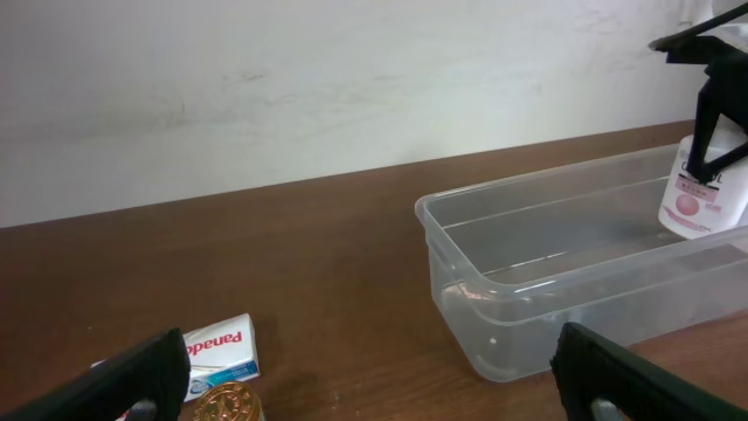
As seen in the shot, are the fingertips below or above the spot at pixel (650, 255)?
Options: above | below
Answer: below
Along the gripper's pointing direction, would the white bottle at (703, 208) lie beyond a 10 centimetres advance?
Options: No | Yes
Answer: Yes
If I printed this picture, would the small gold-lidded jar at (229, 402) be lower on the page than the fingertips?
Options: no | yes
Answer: yes
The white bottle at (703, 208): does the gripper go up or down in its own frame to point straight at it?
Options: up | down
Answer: down
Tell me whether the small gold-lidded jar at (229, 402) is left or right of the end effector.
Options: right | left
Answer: left
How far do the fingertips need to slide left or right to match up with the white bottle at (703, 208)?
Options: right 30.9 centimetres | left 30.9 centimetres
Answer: right 30.9 centimetres
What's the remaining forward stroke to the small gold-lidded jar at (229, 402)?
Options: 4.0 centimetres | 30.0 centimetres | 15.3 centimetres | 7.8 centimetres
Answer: 7.8 centimetres
